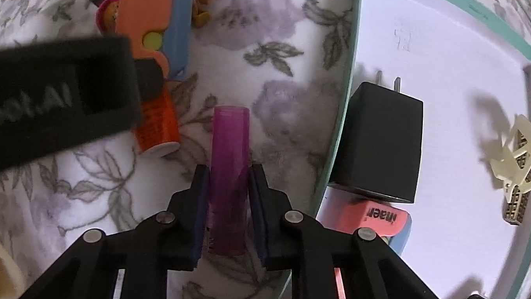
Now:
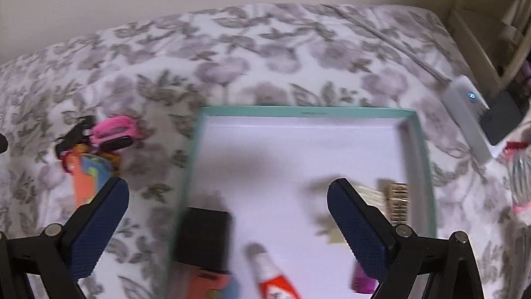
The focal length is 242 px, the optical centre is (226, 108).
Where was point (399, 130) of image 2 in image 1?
[524, 73]
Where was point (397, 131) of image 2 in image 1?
[523, 74]
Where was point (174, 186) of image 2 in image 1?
[307, 49]
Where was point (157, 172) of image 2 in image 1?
[275, 26]
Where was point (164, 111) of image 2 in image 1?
out of view
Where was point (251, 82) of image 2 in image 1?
out of view
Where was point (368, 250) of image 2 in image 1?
on the gripper
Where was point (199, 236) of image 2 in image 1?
[384, 136]
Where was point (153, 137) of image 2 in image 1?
out of view
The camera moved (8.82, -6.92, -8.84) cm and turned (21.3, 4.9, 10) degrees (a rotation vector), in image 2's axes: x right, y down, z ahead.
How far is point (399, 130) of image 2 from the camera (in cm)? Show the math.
Same point in image 1: (524, 73)
Lens distortion: too large to triangulate
Depth ≈ 21.3 cm
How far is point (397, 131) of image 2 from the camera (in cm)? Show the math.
Same point in image 1: (523, 74)
Lens distortion: too large to triangulate
Depth ≈ 21.3 cm
